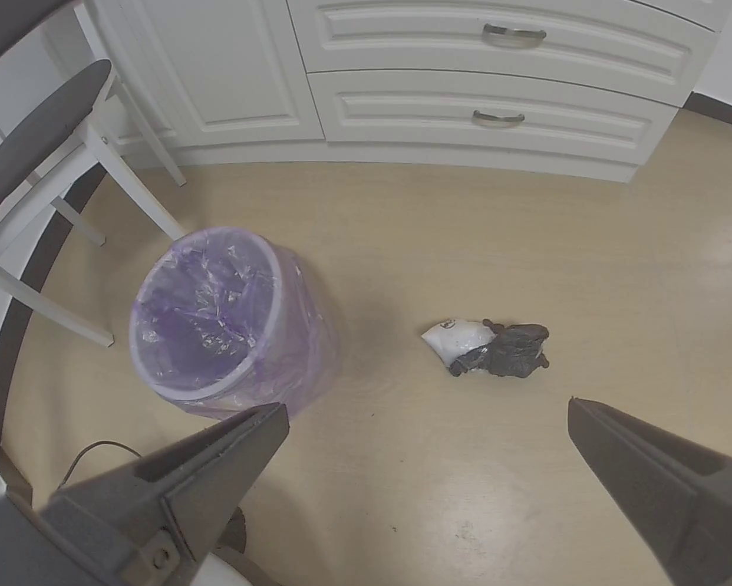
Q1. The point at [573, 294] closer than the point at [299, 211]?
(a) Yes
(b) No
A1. a

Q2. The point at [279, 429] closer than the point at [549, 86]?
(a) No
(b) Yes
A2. b

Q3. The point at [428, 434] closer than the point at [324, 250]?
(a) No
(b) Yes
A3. b

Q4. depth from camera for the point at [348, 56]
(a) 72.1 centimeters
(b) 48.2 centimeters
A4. b

